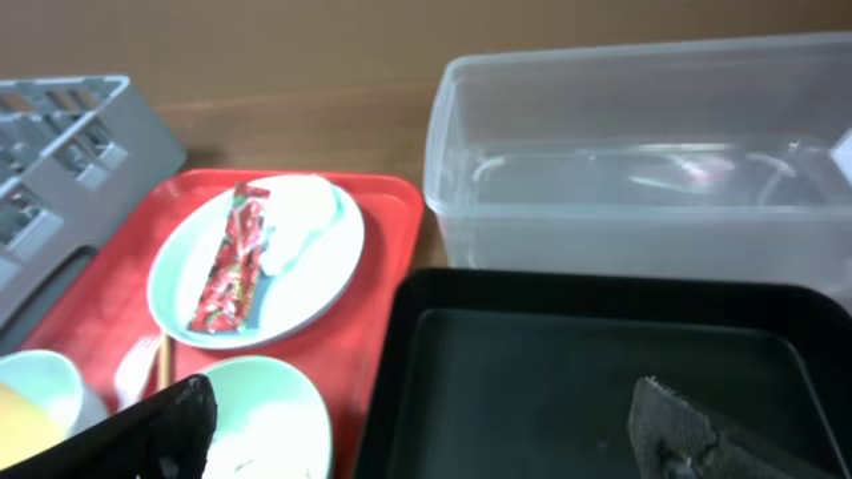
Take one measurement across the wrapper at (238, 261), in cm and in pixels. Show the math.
Physical span ~ 13.3 cm
Endpoints: (214, 333), (262, 190)
Span in the image = sqrt((262 - 214)**2 + (333 - 190)**2) = 151 px
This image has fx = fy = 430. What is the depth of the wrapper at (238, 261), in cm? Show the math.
Distance from the camera = focal length * physical span / span in the image = 430 * 13.3 / 151 = 37.9 cm
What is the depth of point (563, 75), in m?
0.36
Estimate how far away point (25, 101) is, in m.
0.49
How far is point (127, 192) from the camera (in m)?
0.44
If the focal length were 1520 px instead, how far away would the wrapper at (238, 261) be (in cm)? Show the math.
Distance from the camera = focal length * physical span / span in the image = 1520 * 13.3 / 151 = 133.9 cm
